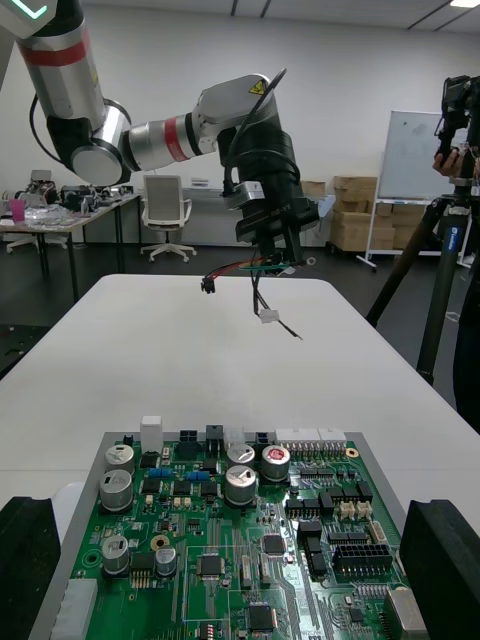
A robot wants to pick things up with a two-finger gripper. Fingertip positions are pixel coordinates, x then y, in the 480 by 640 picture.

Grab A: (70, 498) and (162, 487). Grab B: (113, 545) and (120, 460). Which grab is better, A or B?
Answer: A

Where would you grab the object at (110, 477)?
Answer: [[84, 496], [150, 497]]

